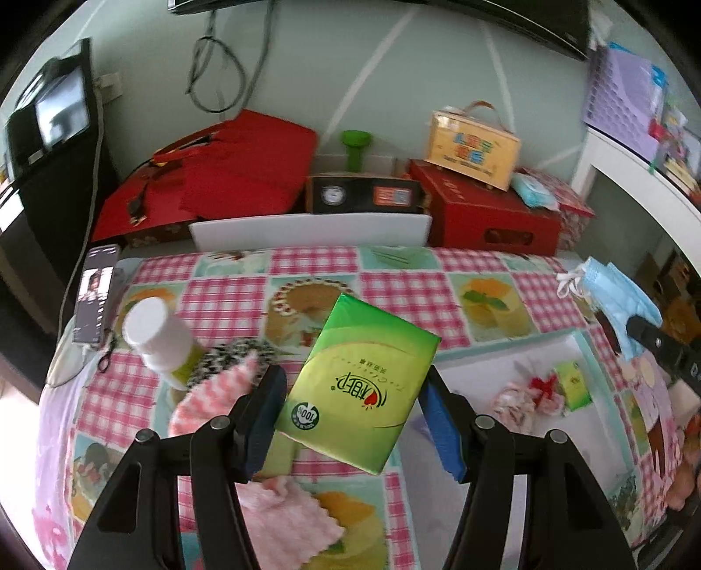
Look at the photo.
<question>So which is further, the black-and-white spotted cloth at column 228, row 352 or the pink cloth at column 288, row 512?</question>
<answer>black-and-white spotted cloth</answer>
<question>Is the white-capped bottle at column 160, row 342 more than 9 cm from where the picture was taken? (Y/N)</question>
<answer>Y</answer>
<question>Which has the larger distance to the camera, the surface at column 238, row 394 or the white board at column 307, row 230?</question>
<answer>white board at column 307, row 230</answer>
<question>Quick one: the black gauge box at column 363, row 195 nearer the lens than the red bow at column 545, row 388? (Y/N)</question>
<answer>N</answer>
